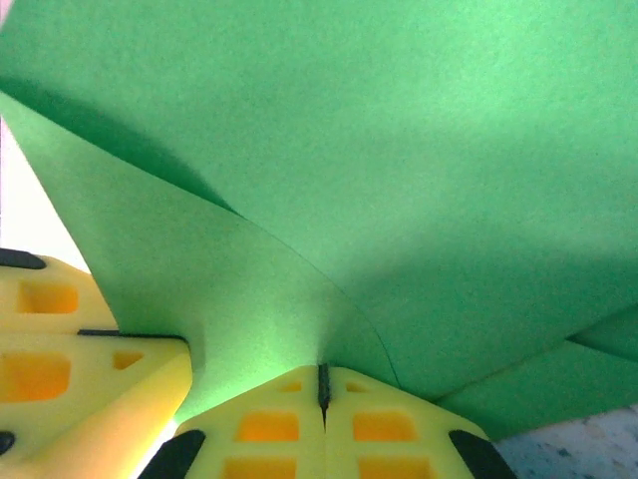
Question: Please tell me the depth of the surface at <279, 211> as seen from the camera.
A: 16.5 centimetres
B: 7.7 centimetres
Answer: B: 7.7 centimetres

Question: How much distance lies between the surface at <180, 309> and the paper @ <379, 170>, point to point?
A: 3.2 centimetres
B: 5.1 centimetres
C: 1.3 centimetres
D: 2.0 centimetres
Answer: B: 5.1 centimetres

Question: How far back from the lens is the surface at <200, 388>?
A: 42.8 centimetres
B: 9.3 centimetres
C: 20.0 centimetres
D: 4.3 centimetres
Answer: B: 9.3 centimetres

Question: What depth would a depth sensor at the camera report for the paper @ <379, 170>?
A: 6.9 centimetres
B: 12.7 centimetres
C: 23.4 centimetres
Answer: A: 6.9 centimetres

